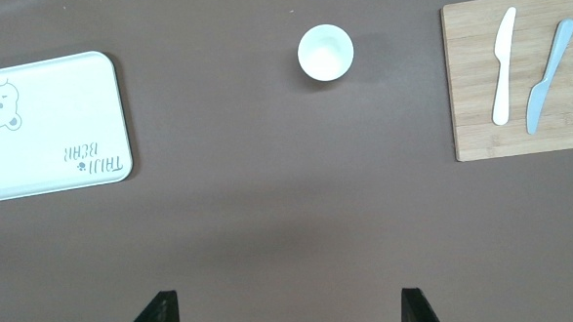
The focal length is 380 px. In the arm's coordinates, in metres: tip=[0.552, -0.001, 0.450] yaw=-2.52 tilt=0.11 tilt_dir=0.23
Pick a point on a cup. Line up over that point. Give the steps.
Cup: pixel (326, 47)
Where the gripper would land: (335, 174)
Offset right in the picture ~ -0.008 m
Offset up in the picture ~ 0.193 m
Picture right, in the arm's axes = (cos(yaw), sin(yaw)) = (cos(-2.52), sin(-2.52)) = (-0.813, -0.582)
Picture up, in the arm's axes = (-sin(yaw), cos(yaw)) = (0.582, -0.813)
Move = offset right * picture right + offset up * picture up = -0.008 * (-0.813, -0.582) + 0.193 * (0.582, -0.813) = (0.119, -0.152) m
New position = tip + move = (0.552, -0.001) + (0.119, -0.152) = (0.671, -0.153) m
Distance to move = sqrt(0.119**2 + (-0.152)**2) = 0.193 m
Lined up to begin with (within 0.02 m)? 0.193 >= 0.02, so no
